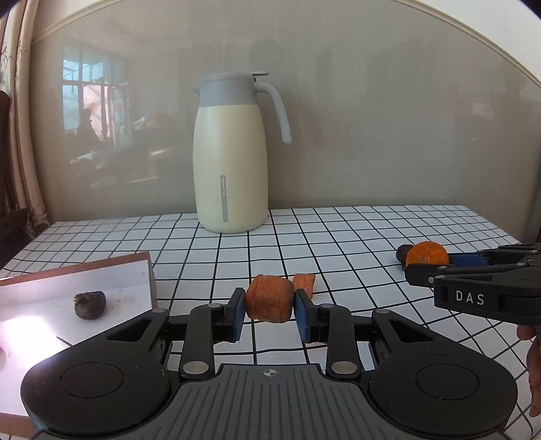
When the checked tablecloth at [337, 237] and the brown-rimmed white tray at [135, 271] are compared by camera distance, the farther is the checked tablecloth.
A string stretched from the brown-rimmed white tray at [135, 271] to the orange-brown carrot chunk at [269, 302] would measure 224 mm.
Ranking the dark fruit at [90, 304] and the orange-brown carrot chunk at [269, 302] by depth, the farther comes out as the dark fruit.
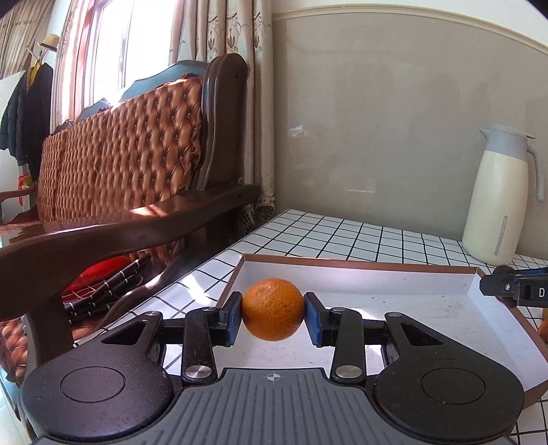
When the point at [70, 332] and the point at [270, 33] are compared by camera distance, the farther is the point at [270, 33].
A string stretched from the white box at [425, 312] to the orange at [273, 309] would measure 236 mm.
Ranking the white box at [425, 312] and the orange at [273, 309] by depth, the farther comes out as the white box.
